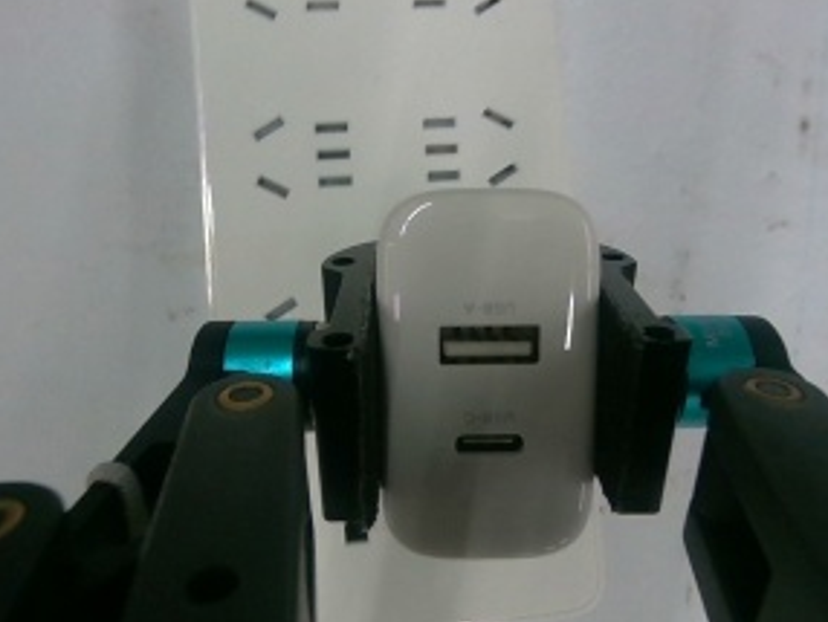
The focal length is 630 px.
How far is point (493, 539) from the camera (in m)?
0.100
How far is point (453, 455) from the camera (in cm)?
9.7
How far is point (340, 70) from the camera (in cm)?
14.6
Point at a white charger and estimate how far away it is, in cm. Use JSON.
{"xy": [487, 250], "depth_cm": 9.4}
